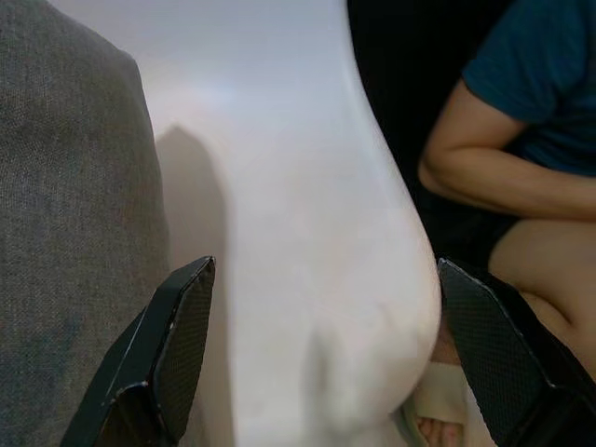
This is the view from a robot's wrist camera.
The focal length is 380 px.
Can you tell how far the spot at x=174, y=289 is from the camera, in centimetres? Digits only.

8.6

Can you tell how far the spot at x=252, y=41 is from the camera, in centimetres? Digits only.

38.2

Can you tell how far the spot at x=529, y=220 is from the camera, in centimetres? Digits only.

39.2

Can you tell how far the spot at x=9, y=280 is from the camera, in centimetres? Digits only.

12.3

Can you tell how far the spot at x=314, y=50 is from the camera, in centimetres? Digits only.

38.9

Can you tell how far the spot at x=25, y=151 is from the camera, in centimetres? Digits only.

14.7

